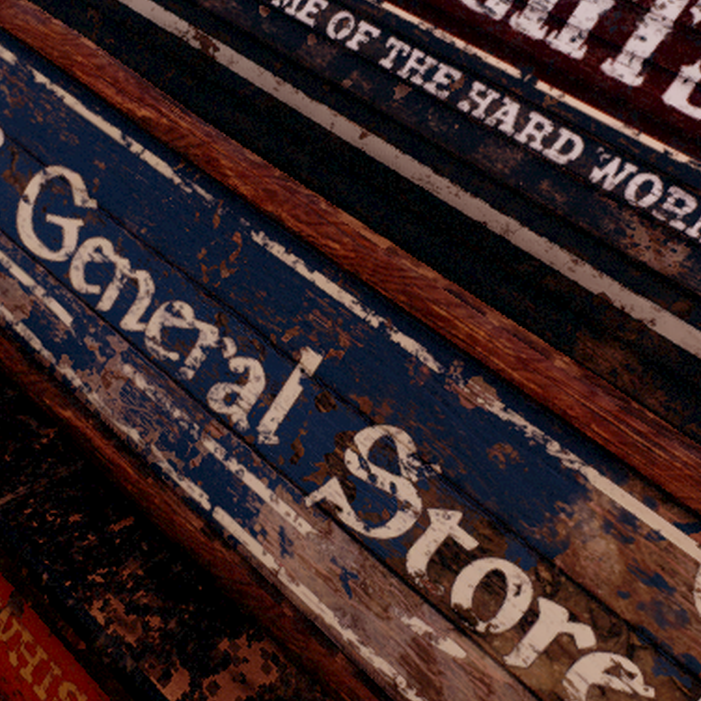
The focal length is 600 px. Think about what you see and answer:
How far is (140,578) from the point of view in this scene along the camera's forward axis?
4.52 ft

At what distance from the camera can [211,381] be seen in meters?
1.47

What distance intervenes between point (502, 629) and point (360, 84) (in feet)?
9.65

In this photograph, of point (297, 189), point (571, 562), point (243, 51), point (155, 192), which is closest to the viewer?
point (571, 562)

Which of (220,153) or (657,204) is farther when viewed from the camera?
(657,204)

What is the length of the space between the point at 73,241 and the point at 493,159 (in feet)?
7.57

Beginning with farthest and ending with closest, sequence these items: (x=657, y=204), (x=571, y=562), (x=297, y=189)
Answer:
(x=657, y=204) → (x=297, y=189) → (x=571, y=562)

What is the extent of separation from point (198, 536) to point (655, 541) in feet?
3.23

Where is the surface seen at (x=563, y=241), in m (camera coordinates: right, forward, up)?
(1.09, 3.07, 0.57)

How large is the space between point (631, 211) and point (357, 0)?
1.94 m

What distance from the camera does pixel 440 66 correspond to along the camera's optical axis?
126 inches

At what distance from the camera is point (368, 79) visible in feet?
10.9

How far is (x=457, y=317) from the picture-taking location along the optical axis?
4.13 feet

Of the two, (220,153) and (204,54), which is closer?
(220,153)

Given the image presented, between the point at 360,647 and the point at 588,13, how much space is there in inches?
122

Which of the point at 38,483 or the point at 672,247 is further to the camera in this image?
the point at 672,247

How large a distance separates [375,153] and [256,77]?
0.93 metres

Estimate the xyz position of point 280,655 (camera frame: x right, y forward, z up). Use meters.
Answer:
(-0.16, 1.41, -0.67)

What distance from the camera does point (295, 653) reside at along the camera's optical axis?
141 centimetres

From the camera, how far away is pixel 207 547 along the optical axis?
1.47 meters

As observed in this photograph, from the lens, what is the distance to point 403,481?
134 cm

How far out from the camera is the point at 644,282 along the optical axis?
298cm

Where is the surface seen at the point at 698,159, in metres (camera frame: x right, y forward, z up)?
(1.67, 2.88, 0.93)
